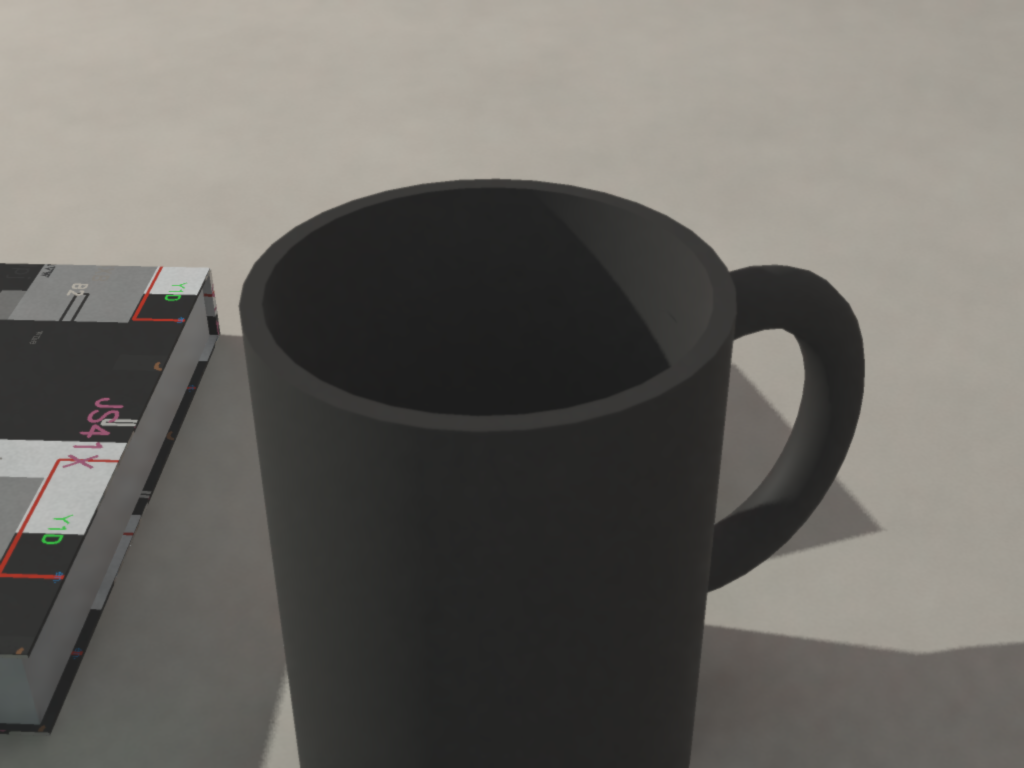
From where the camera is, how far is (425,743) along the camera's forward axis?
186mm

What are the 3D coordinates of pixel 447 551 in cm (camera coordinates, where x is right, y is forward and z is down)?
(-0.8, 16.6, 2.0)

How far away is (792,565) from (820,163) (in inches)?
7.29

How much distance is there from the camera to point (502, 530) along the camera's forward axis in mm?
164

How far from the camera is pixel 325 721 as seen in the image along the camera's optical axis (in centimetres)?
19.7

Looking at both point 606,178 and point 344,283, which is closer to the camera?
point 344,283

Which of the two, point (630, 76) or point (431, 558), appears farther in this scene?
point (630, 76)

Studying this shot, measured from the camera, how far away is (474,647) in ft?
0.573

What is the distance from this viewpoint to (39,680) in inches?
9.09

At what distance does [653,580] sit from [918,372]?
0.537 ft

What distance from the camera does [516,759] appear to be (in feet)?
0.613

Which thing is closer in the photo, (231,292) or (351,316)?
(351,316)

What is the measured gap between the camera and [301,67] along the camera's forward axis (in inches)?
18.95

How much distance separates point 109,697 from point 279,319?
3.42 inches

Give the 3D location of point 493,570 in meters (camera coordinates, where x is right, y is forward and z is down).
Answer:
(-0.002, 0.167, 0.023)

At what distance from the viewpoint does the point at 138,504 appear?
28.0 centimetres

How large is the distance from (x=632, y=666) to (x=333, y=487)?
49mm
